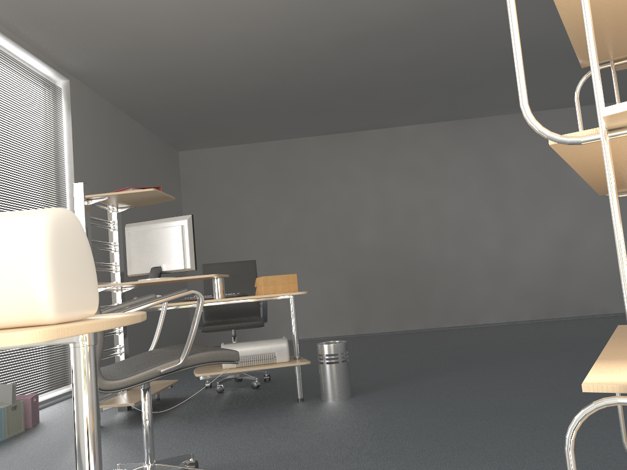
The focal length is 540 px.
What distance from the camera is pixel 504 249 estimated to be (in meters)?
7.71

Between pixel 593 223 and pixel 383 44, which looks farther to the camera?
pixel 593 223

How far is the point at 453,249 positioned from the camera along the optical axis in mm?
7774

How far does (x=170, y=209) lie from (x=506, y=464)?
249 inches

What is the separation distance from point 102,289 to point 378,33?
3261mm

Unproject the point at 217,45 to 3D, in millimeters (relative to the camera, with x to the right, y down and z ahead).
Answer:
(-864, -1708, 4893)

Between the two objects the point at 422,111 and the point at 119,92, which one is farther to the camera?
the point at 422,111

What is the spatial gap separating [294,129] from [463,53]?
9.18 ft

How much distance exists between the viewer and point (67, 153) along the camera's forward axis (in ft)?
16.8

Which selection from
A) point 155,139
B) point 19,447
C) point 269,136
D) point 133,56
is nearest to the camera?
point 19,447

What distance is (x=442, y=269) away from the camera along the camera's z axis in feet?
25.5

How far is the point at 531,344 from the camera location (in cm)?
540

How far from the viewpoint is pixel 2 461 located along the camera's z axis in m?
2.80

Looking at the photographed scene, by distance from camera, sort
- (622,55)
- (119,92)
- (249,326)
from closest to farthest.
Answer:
(622,55), (249,326), (119,92)

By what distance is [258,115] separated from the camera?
6942mm

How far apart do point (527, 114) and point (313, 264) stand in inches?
292

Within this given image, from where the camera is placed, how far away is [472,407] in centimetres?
305

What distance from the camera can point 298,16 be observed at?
4.50 meters

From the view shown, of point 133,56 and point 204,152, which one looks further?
point 204,152

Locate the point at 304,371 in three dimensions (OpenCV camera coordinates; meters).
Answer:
(-0.09, 1.25, 4.97)

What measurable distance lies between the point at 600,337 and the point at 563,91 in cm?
333

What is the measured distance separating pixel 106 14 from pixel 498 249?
19.1 feet

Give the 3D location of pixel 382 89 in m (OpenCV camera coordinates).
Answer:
(0.82, -1.71, 6.37)
